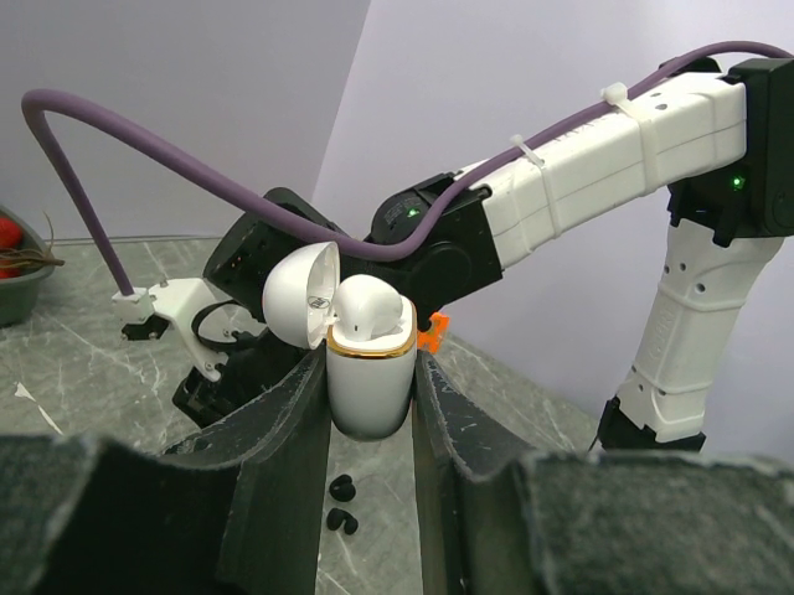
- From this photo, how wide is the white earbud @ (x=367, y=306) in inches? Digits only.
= 0.7
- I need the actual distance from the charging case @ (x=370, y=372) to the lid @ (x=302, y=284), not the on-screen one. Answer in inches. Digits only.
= 1.1
